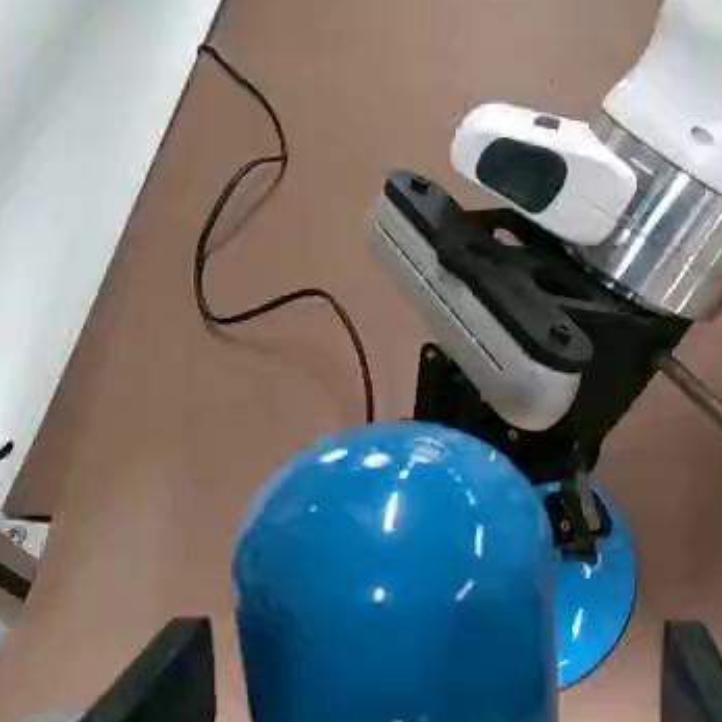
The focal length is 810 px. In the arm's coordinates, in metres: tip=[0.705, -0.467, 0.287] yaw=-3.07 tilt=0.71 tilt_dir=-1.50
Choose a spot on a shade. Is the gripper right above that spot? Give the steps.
Shade: pixel (398, 610)
Spot straight below the gripper: (441, 635)
Gap right in the picture ≈ -0.004 m
Gap up in the picture ≈ -0.007 m (measured in the arm's xy plane; from this camera angle, the point appears above the landing spot)
Picture right, in the arm's axes = (cos(yaw), sin(yaw)) = (cos(-3.07), sin(-3.07)) = (-0.997, -0.072)
Picture up, in the arm's axes = (-sin(yaw), cos(yaw)) = (0.072, -0.997)
Move = gap right · picture right + gap up · picture up = -0.004 · (-0.997, -0.072) + (-0.007) · (0.072, -0.997) = (0.003, 0.007) m
Goal = tip + move = (0.705, -0.467) + (0.003, 0.007) = (0.708, -0.460) m
Distance to move = √(0.003² + 0.007²) = 0.008 m
Lined up (within 0.02 m)? 0.008 < 0.02, so yes
